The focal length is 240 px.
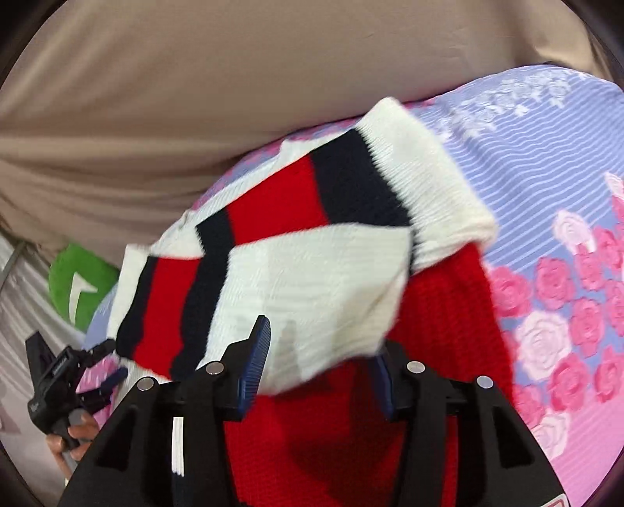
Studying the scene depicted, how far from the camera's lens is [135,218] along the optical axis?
430mm

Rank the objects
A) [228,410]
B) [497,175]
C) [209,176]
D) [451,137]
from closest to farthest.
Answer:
[228,410] < [497,175] < [451,137] < [209,176]

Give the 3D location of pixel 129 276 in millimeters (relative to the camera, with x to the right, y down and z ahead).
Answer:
(-283, 21, 295)

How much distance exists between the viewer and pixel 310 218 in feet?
0.602

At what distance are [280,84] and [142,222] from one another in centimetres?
42.7

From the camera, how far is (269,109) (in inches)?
10.30

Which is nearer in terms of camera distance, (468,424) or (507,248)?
(468,424)

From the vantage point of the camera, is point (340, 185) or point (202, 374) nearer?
point (202, 374)

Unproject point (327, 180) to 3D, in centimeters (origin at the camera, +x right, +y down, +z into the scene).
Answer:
(1.2, -6.8, 19.4)

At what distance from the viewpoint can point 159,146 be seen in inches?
10.84

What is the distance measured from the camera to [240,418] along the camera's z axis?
0.213 ft

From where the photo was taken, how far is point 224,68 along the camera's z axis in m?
0.197

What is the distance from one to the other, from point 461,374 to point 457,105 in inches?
9.54

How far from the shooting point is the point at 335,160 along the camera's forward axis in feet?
0.648

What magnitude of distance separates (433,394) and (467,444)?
0.023 metres

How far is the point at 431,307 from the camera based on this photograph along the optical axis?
0.369ft

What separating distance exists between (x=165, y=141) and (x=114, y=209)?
0.840 ft

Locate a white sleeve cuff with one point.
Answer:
(324, 281)

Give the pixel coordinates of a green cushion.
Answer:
(78,289)
